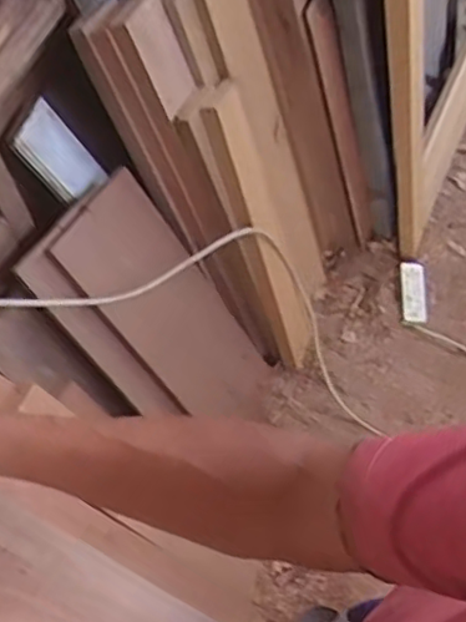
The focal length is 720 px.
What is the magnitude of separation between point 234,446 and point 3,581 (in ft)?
0.89

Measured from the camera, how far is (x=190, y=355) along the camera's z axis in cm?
162.3

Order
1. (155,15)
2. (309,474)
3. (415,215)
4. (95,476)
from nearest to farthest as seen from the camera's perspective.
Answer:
1. (309,474)
2. (95,476)
3. (155,15)
4. (415,215)

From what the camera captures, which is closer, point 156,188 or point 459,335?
point 156,188

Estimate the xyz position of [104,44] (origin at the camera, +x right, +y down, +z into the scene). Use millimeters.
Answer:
(-200, -412, 1236)

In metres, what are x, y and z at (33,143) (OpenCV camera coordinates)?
(-0.337, -0.276, 1.312)

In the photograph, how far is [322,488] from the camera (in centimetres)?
40.2

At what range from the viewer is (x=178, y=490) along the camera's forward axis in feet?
1.42

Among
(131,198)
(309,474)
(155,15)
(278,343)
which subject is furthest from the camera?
(278,343)

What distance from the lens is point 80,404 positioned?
1401mm

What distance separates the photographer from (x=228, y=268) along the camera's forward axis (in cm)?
150.5

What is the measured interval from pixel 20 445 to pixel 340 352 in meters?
1.29

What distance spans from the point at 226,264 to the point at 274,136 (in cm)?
27.8

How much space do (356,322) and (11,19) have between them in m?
0.94

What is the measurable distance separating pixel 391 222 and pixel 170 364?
658 mm

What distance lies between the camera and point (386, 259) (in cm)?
183.4

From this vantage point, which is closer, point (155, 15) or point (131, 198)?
point (155, 15)

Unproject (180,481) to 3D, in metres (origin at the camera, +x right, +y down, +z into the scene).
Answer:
(-0.033, 0.104, 0.430)

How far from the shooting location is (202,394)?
1.66 meters

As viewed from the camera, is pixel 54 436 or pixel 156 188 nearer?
pixel 54 436

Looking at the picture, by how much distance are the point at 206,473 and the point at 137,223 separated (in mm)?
1035

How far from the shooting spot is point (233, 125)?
1367 millimetres

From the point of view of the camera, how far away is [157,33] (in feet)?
4.10
